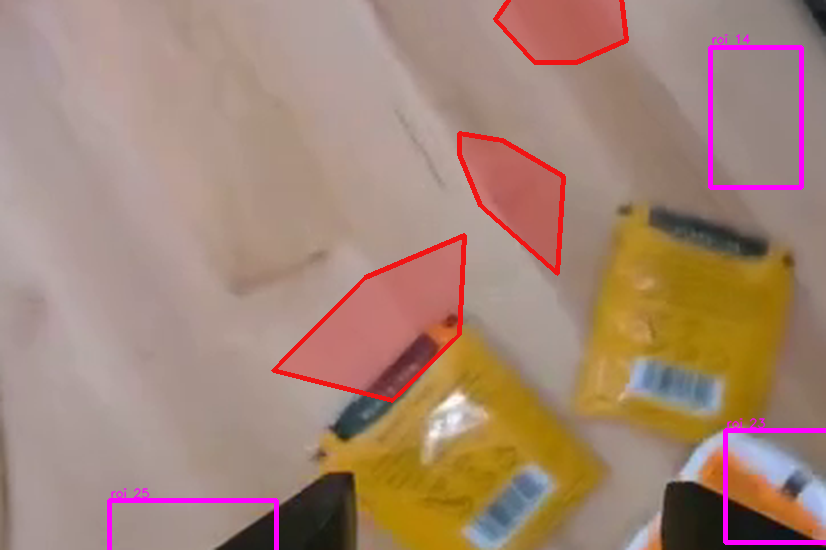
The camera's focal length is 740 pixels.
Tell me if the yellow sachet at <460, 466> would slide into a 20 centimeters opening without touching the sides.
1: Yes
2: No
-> 1
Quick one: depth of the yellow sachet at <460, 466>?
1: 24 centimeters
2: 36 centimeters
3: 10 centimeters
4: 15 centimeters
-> 1
